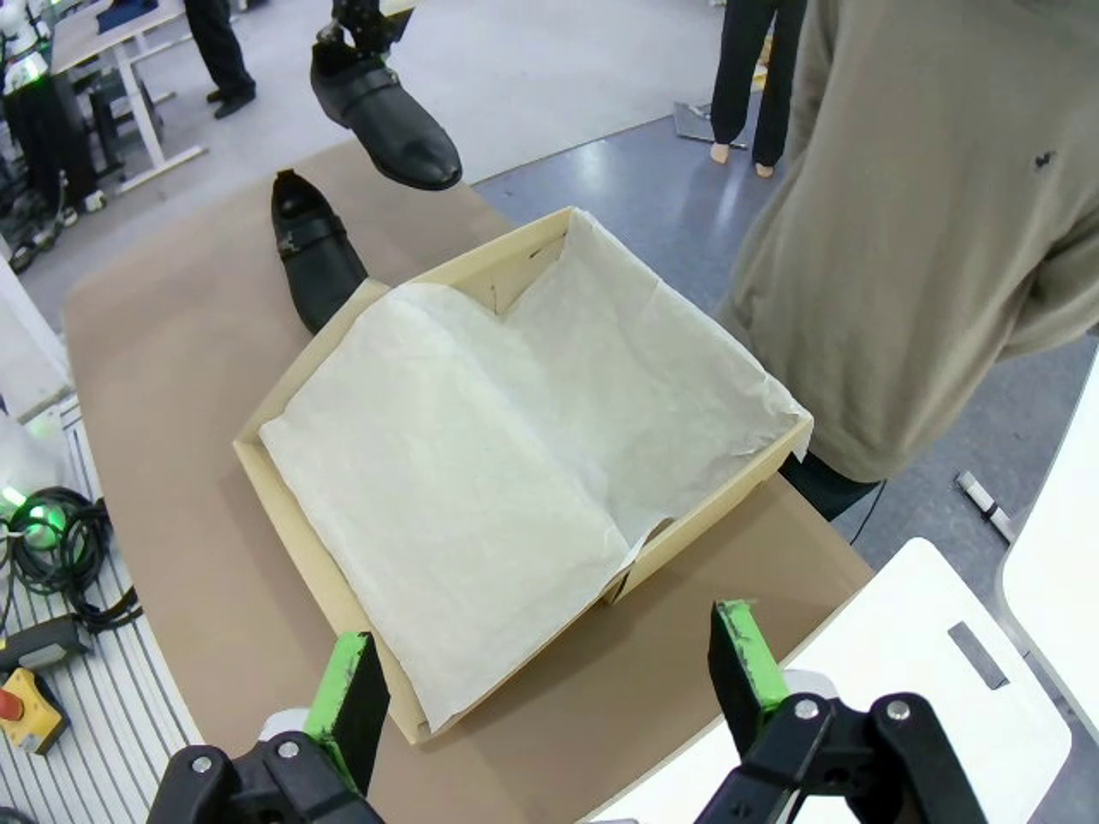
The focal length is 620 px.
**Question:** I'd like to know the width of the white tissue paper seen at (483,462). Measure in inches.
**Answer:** 15.7

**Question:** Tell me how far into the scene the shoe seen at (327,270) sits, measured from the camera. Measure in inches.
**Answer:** 25.6

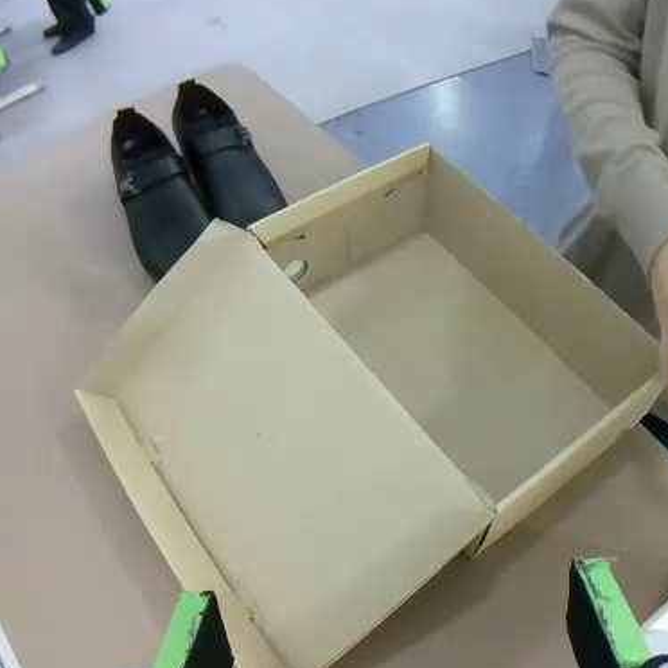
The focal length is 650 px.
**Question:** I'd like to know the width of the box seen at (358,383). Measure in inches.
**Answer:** 16.6

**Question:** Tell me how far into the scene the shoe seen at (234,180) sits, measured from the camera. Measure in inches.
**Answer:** 26.7

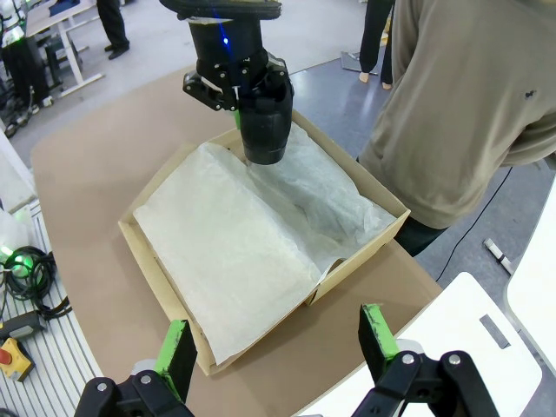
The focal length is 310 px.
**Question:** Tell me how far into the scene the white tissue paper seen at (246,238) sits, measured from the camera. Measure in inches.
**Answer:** 18.7

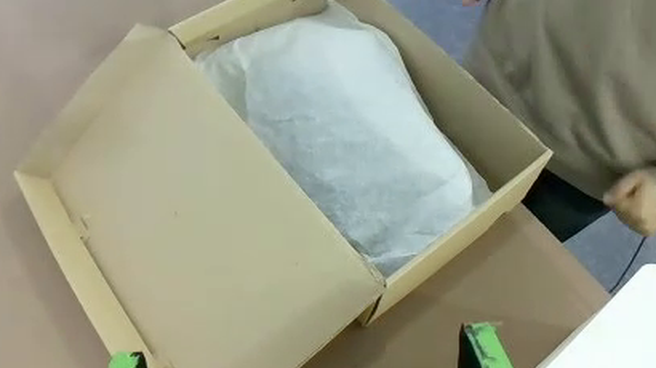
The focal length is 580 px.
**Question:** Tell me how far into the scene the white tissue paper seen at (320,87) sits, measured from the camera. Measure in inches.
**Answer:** 22.1

